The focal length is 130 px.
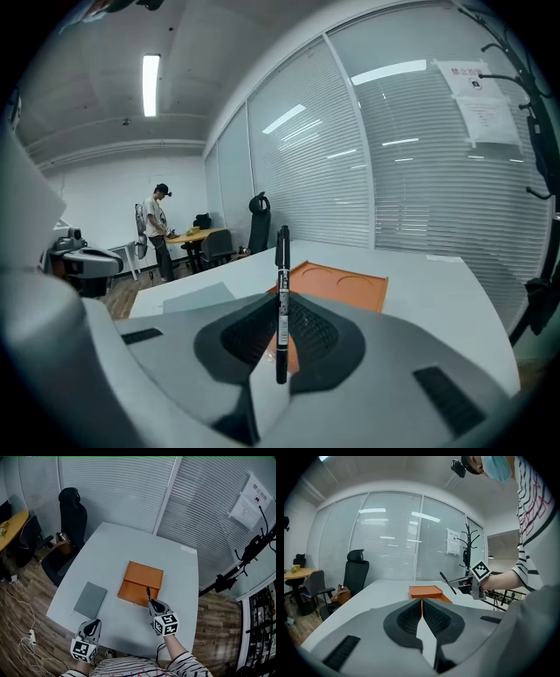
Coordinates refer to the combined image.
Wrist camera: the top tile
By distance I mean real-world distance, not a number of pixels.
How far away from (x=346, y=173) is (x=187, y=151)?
3.73 m

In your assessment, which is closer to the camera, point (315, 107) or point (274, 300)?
point (274, 300)

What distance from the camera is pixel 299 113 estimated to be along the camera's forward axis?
805mm

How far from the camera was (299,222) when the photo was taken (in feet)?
3.33

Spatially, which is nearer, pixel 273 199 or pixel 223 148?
pixel 273 199

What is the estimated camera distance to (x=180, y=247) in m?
2.73

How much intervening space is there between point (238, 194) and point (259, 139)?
0.79 meters

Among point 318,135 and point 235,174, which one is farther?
point 235,174

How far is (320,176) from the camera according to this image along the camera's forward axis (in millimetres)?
813

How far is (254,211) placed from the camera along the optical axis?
1155mm

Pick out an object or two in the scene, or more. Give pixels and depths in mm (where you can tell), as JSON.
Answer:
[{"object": "person", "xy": [159, 230]}, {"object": "black pen", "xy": [283, 301], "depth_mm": 105}, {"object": "orange box", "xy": [337, 286], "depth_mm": 285}]

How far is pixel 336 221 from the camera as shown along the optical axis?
788 mm

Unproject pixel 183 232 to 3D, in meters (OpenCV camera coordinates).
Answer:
(-2.401, 0.147, 2.822)

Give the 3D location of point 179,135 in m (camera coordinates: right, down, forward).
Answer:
(-2.558, -2.248, 2.411)

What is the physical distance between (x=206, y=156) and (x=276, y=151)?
2541 millimetres

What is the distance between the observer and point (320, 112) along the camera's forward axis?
2.287 ft

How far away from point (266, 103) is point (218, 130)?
1463 mm

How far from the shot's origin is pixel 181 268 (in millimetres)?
2352
